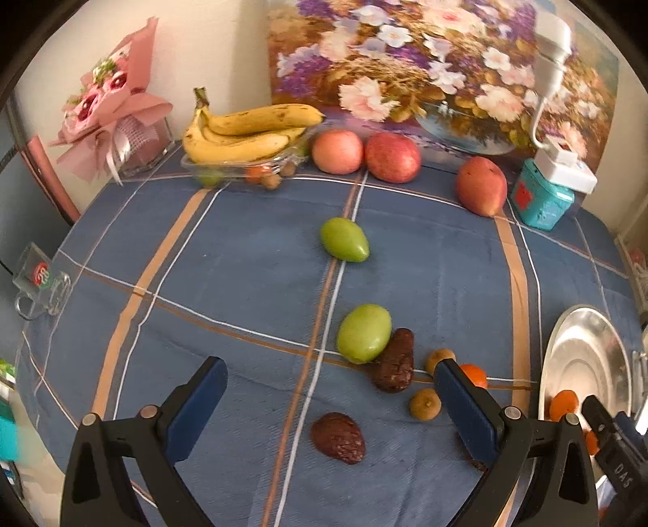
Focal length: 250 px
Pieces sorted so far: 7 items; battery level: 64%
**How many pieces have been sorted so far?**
7 items

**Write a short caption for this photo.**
Robot grippers reaching over assorted fruit

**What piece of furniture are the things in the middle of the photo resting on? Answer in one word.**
Table

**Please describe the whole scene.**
Assorted fruit is spread over a table with a blue, striped cloth, with bananas in a clear container near the back and a shiny metal dish on the right. Black gripper jaws reach in from the bottom edge. A wrapped bouquet and a colourful flower picture stand behind the table.

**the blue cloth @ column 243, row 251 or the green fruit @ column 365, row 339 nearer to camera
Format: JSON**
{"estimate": "green fruit"}

